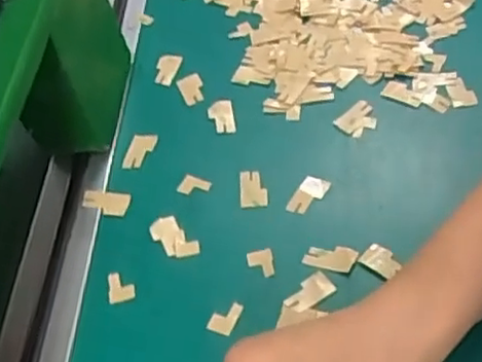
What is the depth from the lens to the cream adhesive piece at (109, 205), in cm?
40.7
